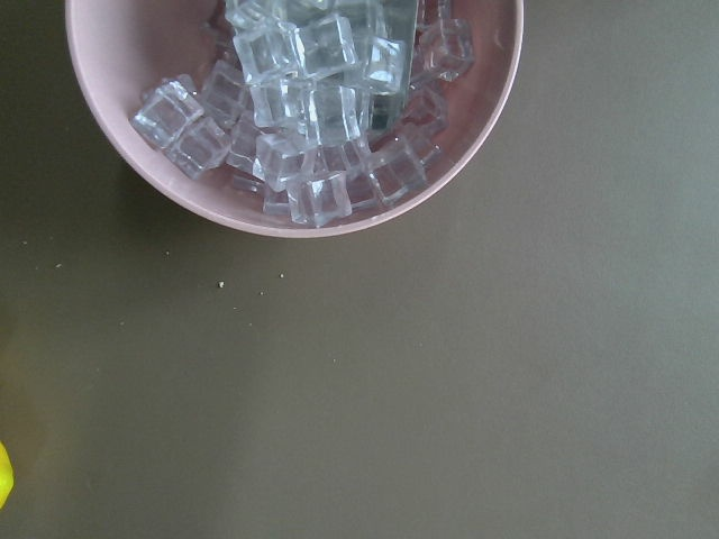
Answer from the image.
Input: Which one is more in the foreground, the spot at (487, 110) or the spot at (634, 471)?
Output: the spot at (487, 110)
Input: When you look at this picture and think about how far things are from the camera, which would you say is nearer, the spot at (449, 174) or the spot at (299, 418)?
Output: the spot at (449, 174)
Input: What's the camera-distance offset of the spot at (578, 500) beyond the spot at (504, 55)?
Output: ~0.088 m
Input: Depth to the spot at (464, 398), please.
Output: ~0.321 m
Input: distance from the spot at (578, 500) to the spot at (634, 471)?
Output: ~0.040 m
